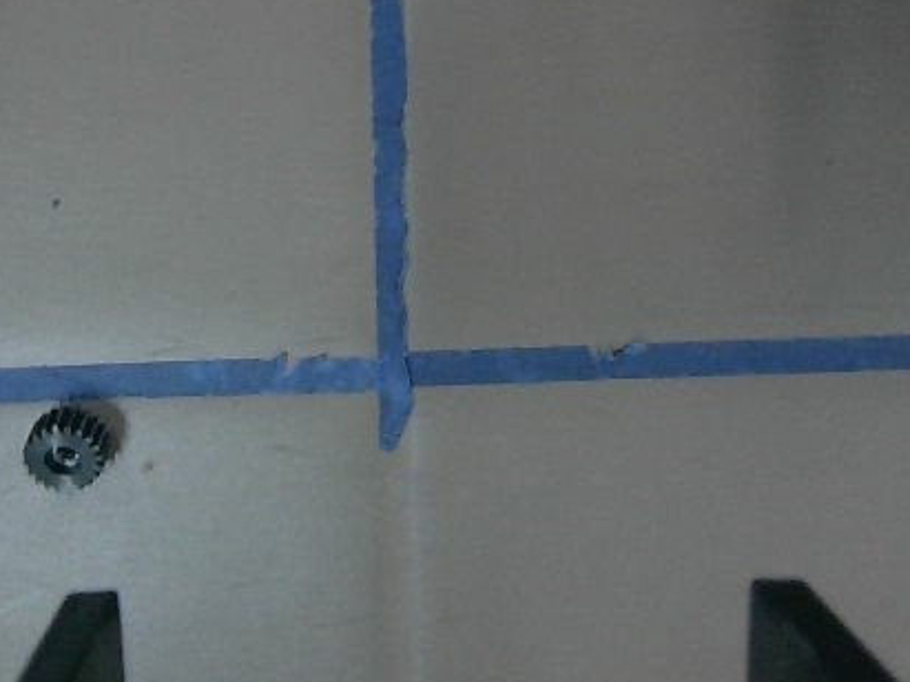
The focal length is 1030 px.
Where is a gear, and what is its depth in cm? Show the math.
Pixel: (69, 448)
Edges: (36, 479), (96, 419)
Span in the image = √((96 - 36)² + (479 - 419)²) = 85 px
Real span ≈ 2.8 cm
Distance from the camera = focal length × real span / span in the image = 1030 × 2.8 / 85 = 33.9 cm
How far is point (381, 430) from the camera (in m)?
0.35
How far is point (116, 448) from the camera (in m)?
0.34
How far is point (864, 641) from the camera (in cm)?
35.6
